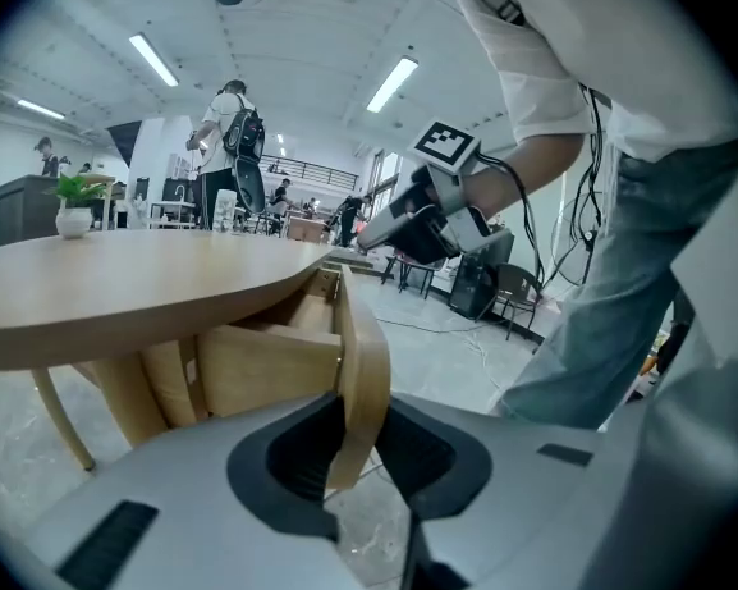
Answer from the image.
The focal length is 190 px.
Could you check if point <493, 191> is closer to the camera than 10 cm? (Y/N)
N
What's the depth of point <444, 236> in this frame?
About 22.8 cm
What is the distance between the camera and point <366, 266>?
About 371.7 cm
Estimate the distance from the camera to point <293, 122>.
About 271.3 cm
Which is closest to the camera between point <441, 156> and point <429, 242>?
Point <441, 156>
Checking: how far is point <470, 279> from my camera right now?
About 217.0 cm
